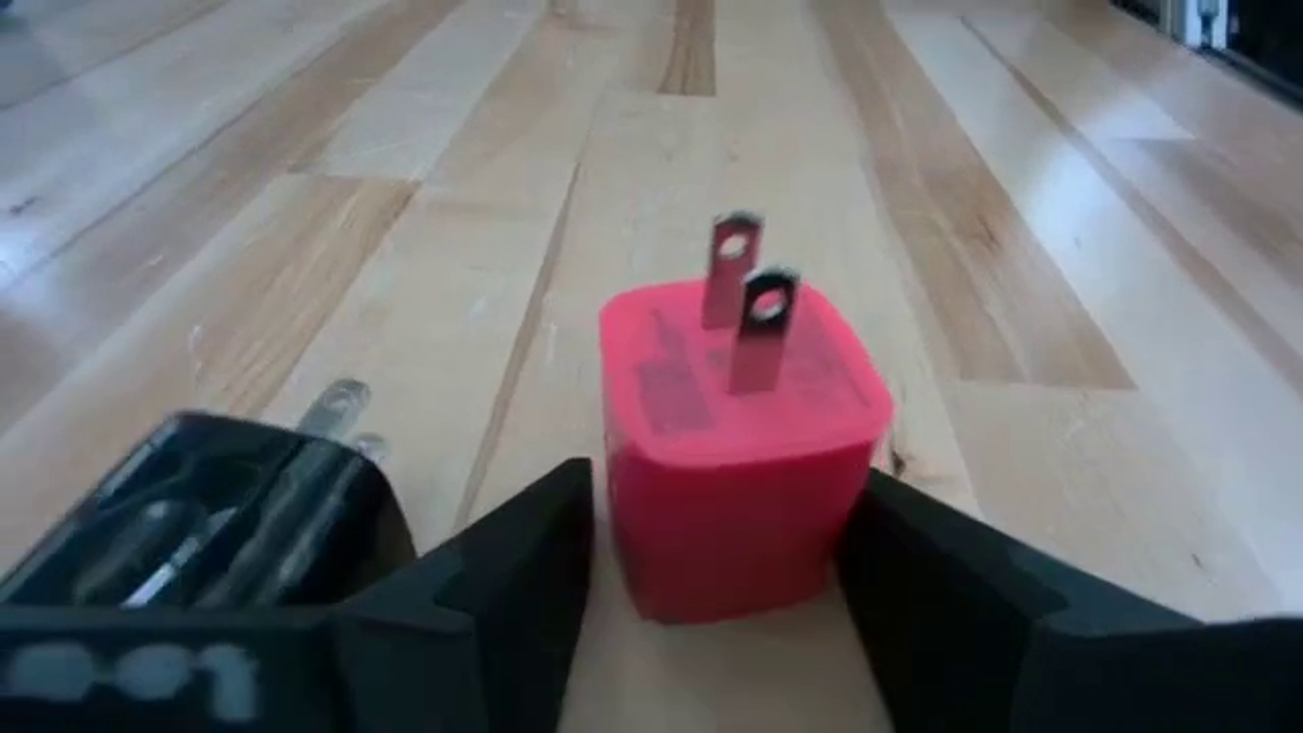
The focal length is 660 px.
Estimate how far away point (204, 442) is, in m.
0.078
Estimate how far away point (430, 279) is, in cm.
16.3
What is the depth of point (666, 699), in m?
0.091
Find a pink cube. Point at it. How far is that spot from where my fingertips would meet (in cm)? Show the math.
Where the fingertips would meet: at (716, 488), depth ≈ 11.0 cm
Pink cube: at (738, 448), depth ≈ 7.4 cm
Ahead = object depth - fingertip depth = 7.4 - 11.0 = -3.6 cm
Right of the fingertips ≈ -0.1 cm
Down from the fingertips ≈ -1.1 cm
Distance = sqrt(ahead^2 + right^2 + down^2) = sqrt((-3.6)^2 + (-0.1)^2 + (-1.1)^2) = 3.8 cm
